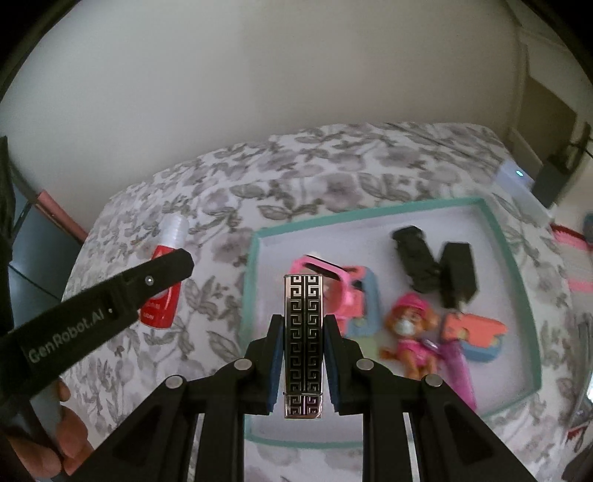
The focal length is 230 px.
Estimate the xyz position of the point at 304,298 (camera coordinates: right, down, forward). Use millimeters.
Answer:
(2, 19, 117)

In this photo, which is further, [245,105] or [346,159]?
[245,105]

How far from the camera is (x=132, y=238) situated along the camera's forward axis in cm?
43.0

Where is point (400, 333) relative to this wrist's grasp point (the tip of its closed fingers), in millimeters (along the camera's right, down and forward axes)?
(82, 24, 42)

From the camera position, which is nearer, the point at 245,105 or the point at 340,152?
the point at 340,152

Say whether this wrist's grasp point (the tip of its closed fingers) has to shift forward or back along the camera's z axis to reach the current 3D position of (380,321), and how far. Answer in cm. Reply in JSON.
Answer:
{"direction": "forward", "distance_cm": 6.7}

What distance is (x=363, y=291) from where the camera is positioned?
20.7 cm

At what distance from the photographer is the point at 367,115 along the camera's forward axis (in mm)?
401

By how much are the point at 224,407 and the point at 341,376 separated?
41 millimetres

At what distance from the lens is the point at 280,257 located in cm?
27.5

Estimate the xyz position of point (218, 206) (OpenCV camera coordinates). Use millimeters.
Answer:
(-138, -93, 361)

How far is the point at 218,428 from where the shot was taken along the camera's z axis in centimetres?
4.7

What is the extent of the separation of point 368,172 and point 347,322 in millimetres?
225

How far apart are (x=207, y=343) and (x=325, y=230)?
19.9 centimetres

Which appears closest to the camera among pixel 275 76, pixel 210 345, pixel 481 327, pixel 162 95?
pixel 481 327

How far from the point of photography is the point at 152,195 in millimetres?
500

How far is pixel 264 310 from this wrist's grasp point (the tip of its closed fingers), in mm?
128

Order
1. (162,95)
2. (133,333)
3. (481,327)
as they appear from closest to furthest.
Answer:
(481,327), (133,333), (162,95)

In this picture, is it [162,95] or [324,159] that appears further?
[162,95]

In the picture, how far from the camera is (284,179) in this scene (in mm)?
335

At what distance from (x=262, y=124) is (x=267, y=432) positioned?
0.565 m

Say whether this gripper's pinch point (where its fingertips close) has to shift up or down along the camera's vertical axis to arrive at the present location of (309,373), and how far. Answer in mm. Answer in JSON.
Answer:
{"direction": "down", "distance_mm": 20}

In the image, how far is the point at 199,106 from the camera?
1.384ft

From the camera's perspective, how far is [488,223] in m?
0.203

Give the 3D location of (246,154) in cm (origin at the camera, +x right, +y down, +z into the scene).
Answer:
(-11.3, -22.4, 43.4)

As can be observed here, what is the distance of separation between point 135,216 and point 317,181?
496mm

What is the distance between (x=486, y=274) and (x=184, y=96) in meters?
0.675
